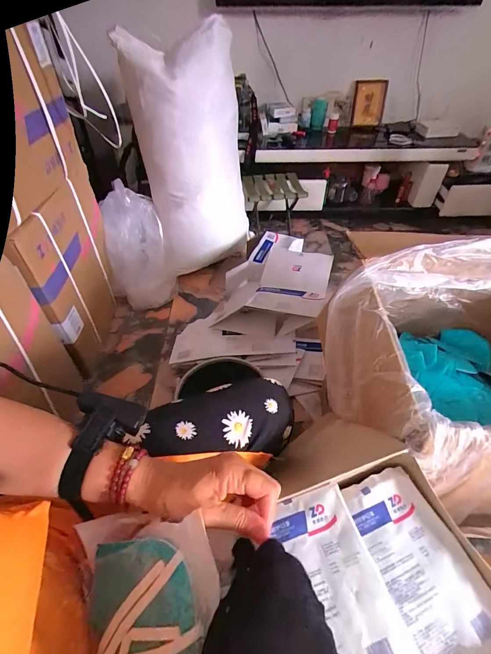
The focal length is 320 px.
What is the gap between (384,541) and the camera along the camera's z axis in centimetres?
37.2

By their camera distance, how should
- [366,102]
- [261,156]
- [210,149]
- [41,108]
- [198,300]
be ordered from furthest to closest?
[366,102], [261,156], [198,300], [210,149], [41,108]

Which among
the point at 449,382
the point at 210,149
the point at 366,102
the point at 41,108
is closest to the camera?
the point at 449,382

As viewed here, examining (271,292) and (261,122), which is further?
(261,122)

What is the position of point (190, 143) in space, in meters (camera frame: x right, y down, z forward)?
(-0.194, -0.653, 1.139)

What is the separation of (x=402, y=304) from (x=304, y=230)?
42.70 inches

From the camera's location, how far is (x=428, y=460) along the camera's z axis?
0.435 meters

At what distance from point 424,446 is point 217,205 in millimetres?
1180

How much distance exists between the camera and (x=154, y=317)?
1.316 metres

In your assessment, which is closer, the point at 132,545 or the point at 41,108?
the point at 132,545

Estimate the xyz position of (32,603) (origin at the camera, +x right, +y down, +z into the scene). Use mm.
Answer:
(-141, 184, 213)

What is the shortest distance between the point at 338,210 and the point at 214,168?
843 mm

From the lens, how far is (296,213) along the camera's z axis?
1.789 m

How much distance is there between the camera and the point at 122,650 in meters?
0.252

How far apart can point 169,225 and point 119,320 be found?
17.41 inches

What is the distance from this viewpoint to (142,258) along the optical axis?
1302 millimetres

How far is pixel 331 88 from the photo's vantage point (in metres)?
1.623

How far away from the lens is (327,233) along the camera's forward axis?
1695 mm

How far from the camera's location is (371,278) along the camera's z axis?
63.1 centimetres

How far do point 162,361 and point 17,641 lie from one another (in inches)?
39.77

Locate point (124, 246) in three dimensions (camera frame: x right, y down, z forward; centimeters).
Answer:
(-48.7, -32.3, 129.2)

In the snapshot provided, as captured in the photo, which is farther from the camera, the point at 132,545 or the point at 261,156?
the point at 261,156

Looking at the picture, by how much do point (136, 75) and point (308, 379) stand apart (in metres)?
1.154
